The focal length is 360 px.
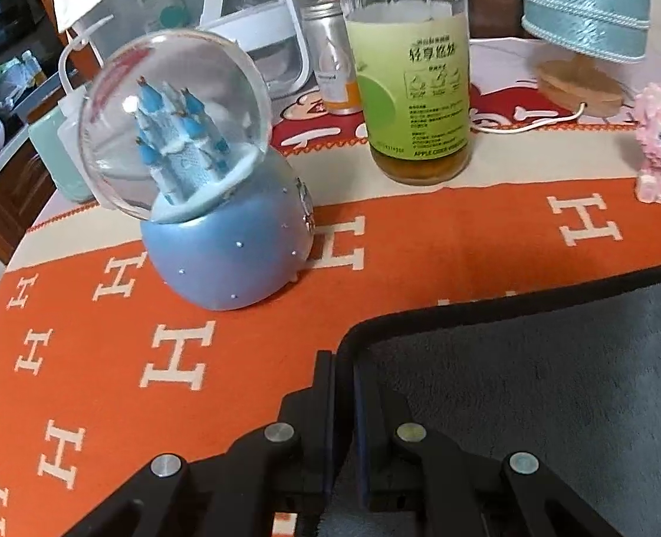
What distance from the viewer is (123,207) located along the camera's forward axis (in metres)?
0.157

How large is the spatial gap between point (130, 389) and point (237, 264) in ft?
0.364

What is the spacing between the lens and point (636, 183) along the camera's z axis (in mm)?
198

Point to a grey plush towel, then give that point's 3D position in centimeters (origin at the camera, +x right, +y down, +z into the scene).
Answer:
(604, 390), at (12.1, 5.4, 12.0)

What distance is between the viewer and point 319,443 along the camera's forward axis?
0.075 metres

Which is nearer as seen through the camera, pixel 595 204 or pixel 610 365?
pixel 610 365

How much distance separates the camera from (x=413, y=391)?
0.479ft

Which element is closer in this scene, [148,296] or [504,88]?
[148,296]

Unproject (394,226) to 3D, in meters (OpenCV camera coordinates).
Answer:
(0.040, -0.027, 0.225)

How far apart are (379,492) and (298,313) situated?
0.144m

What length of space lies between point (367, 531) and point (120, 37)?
19.63 inches

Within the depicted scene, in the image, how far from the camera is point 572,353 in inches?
5.33

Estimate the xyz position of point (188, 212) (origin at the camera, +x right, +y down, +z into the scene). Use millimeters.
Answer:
(-68, -27, 162)

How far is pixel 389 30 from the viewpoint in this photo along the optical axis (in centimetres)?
15.7

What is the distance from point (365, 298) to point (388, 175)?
0.101m

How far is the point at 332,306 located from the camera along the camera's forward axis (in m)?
0.199

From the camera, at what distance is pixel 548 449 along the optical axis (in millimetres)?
115
